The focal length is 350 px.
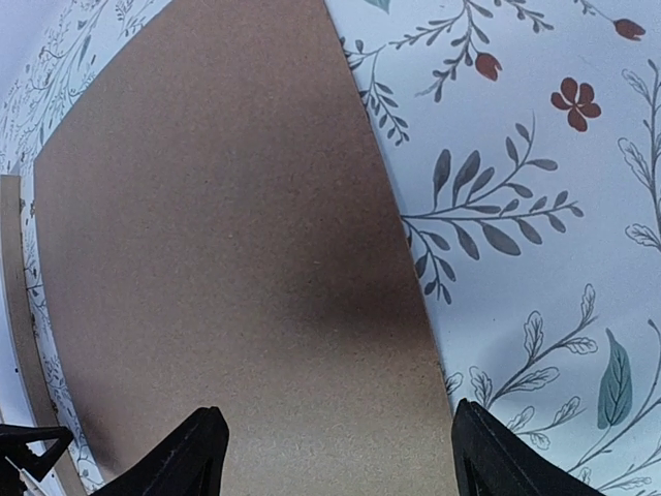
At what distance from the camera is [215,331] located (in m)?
0.144

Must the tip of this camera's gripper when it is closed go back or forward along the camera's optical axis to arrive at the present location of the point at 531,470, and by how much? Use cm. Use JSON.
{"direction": "back", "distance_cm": 3.9}

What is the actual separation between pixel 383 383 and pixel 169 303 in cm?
10.7

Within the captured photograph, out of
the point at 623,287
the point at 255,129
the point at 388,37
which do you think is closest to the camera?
the point at 623,287

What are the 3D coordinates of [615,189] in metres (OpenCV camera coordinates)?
(0.086, -0.017, 0.082)

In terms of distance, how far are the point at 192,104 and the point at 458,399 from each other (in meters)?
0.164

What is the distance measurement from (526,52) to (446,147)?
0.144 feet

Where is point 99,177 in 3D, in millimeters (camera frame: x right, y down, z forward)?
(-145, -43, 185)

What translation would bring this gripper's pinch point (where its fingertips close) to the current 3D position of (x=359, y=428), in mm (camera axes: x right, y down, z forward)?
(9, 15, 25)

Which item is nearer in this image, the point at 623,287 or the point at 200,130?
the point at 623,287

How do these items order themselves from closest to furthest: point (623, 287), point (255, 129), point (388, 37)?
point (623, 287) < point (388, 37) < point (255, 129)

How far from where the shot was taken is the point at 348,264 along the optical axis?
118mm

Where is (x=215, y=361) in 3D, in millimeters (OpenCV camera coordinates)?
(-52, 51, 145)

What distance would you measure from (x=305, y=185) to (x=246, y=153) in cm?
3.1

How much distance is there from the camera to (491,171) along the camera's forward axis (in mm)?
98

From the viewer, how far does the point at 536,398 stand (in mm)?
93

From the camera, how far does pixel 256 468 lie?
140 millimetres

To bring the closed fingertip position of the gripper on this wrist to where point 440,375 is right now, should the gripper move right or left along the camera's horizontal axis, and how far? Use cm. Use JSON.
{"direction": "right", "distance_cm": 3.4}

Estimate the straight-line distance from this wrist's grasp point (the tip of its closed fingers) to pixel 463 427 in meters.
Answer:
0.036

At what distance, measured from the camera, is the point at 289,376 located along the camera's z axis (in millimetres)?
129

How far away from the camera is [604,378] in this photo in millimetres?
83

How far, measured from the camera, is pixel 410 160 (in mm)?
108

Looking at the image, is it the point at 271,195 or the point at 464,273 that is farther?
the point at 271,195

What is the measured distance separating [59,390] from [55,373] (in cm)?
1.7

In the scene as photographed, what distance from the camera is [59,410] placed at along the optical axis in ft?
0.820

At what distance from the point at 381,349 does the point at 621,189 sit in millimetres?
94

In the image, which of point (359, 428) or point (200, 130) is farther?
point (200, 130)
